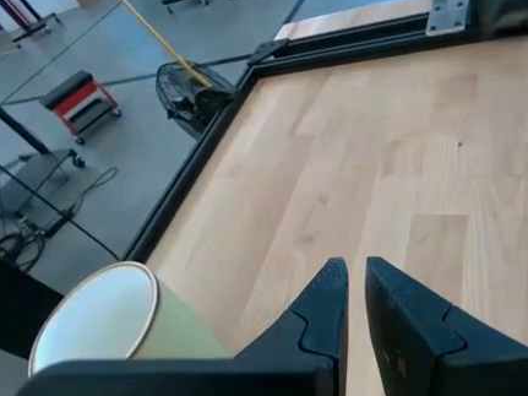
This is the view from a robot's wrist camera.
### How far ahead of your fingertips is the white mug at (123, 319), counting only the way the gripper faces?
Along the tool axis, the white mug at (123, 319) sits beyond the tool tip by 13.1 cm.

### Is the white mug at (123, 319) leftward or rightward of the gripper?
In this image, the white mug at (123, 319) sits on the gripper's left.

